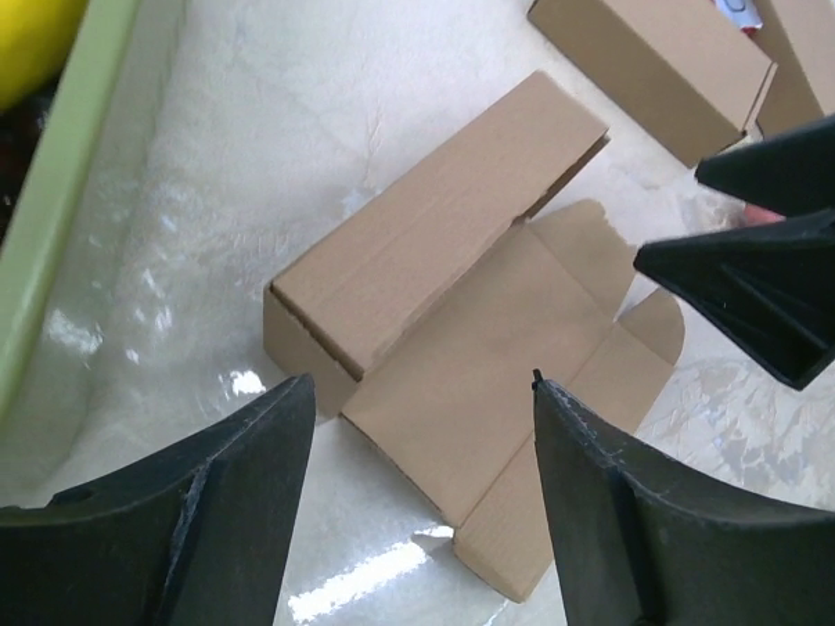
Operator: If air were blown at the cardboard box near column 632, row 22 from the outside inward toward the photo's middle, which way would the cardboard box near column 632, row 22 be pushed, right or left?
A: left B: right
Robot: A: left
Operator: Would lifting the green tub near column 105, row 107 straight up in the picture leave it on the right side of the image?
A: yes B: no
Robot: B: no
